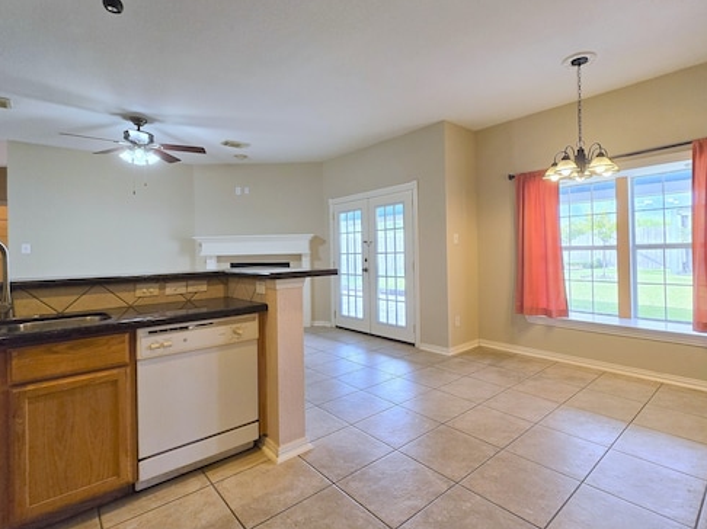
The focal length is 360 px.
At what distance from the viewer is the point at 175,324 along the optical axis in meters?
2.02

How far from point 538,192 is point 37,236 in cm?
645

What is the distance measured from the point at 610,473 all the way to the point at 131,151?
16.0ft

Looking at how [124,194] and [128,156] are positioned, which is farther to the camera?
[124,194]

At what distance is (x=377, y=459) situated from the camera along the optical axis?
2165 millimetres

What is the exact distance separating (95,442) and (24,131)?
15.2ft

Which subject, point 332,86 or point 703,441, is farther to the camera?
point 332,86

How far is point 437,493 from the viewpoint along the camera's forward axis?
1827mm

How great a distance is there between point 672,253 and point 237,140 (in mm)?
5128

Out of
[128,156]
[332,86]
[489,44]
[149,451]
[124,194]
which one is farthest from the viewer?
[124,194]

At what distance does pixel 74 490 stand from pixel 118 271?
4741mm

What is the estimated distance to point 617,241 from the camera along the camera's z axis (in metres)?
3.30

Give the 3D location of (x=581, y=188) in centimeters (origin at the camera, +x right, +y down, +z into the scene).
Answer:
(247, -83, 359)

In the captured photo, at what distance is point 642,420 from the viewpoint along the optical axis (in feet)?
7.72

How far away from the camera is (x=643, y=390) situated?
9.30 ft

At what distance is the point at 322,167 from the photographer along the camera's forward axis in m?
6.13

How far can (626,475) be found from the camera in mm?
1827

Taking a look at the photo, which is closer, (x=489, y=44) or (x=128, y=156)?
(x=489, y=44)

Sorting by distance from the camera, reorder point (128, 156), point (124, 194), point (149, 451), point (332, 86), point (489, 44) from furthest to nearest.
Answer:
point (124, 194)
point (128, 156)
point (332, 86)
point (489, 44)
point (149, 451)

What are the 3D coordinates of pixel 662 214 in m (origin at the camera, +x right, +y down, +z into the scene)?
(2.92, -0.47, 3.06)

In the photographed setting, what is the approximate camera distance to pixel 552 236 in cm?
357

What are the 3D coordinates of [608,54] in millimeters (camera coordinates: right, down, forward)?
(1999, -1641, 2531)

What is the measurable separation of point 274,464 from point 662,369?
3328 mm
